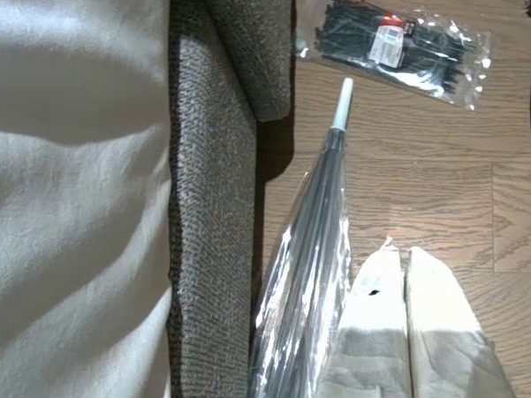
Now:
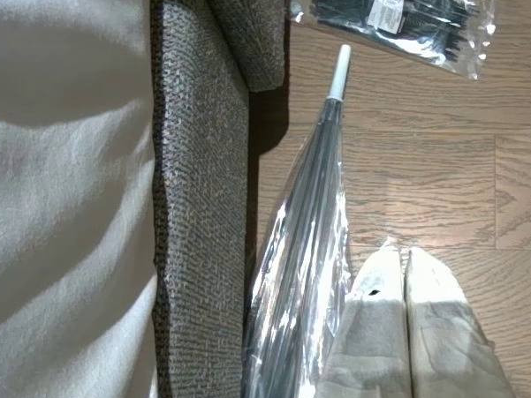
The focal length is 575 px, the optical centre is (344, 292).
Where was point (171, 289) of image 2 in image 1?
[184, 301]
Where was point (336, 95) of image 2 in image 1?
[339, 125]
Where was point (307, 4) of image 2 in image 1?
[312, 41]
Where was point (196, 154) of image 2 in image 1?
[209, 177]
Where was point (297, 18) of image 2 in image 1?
[302, 53]
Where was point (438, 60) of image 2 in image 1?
[437, 92]
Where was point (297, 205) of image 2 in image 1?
[301, 229]
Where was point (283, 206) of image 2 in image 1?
[288, 231]
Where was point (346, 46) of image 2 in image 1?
[349, 79]
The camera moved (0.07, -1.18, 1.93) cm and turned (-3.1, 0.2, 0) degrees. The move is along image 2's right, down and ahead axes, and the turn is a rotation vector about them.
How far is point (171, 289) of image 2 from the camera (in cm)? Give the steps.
Match in image 1: (184, 301)
Lens distortion: small
Corrected for the turn = (184, 301) rotated by (3.1, -0.2, 0) degrees = (182, 270)
Disparity in y = 270 − 289 = -19 px
Pixels from centre = 270 − 292 = -22 px
Depth = (focal length × move down − pixels from centre × move ahead) ÷ disparity = (575 × (-1.18) − (-22) × 1.93) ÷ (-19) = (-678.5 − (-42.46)) ÷ (-19) = -636.04 ÷ (-19) = 33.5 cm
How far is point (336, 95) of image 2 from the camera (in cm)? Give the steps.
Match in image 1: (339, 125)
Lens distortion: small
Corrected for the turn = (339, 125) rotated by (3.1, -0.2, 0) degrees = (337, 91)
Disparity in y = 91 − 95 = -4 px, too small to triangulate
Estimated depth ≈ 66.2 cm
